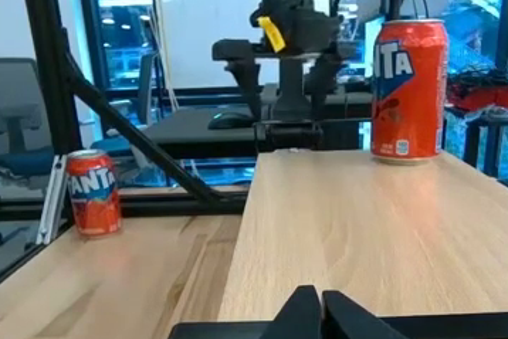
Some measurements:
Question: gripper aperture needed for the red canned beverage near 410,44? Answer in centimetres.
Answer: 6.1 cm

Question: Tell me the distance between the camera and the red canned beverage near 410,44. Answer in centimetres.
Answer: 38.3 cm

